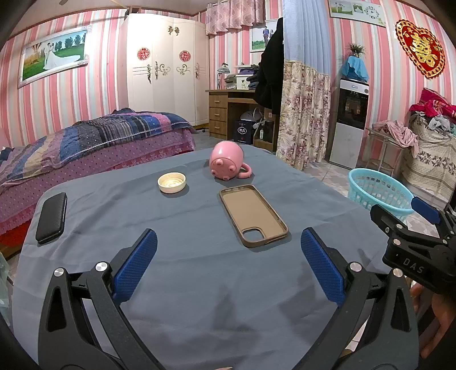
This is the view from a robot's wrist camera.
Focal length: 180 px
- Depth to the pink mug, please.
- The pink mug sits about 37.9 cm away.
- To pick up the pink mug, how wide is it across?
- The pink mug: about 7.8 cm.
- Find the distance between the brown phone case and the camera.
- It's roughly 30.0 cm from the lens.
